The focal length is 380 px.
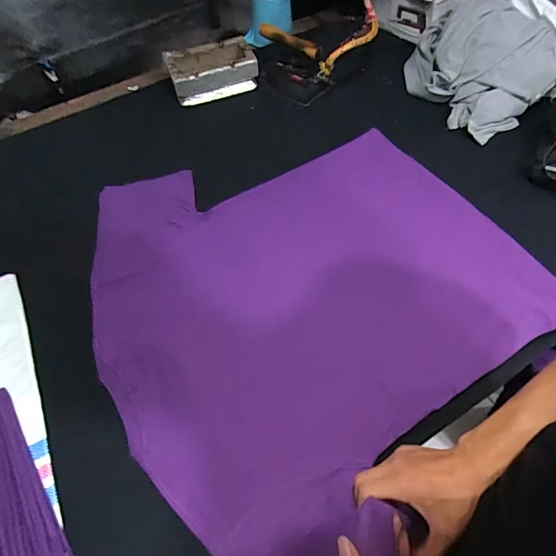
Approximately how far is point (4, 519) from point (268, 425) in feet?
1.089

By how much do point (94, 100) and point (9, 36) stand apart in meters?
0.303

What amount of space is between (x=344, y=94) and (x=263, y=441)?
0.806 metres

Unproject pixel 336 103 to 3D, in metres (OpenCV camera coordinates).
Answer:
(0.143, -0.428, 0.936)

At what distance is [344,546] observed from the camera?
1.267 feet

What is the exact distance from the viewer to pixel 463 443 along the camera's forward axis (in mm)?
449

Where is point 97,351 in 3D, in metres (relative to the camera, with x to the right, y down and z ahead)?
(-0.288, 0.117, 0.618)

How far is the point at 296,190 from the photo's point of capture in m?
0.781

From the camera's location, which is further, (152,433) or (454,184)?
(454,184)

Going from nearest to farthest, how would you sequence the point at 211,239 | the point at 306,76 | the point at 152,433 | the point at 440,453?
the point at 440,453, the point at 152,433, the point at 211,239, the point at 306,76

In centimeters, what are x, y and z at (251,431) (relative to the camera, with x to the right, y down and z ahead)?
(-4.0, 23.2, 58.3)

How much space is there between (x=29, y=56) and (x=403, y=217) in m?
1.137

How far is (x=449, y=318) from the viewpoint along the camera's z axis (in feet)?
2.219

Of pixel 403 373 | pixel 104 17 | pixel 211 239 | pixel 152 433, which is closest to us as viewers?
pixel 152 433

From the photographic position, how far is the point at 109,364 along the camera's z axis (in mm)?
611

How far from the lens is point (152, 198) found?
2.481ft

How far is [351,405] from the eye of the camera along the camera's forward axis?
59.5 centimetres

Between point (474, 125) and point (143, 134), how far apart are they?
81.1cm

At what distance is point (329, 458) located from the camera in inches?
21.65

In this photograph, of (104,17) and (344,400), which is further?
(104,17)

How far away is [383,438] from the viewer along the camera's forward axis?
56.3 centimetres

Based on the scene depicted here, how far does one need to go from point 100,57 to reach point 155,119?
17.65 inches

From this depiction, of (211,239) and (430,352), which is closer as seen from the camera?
(430,352)
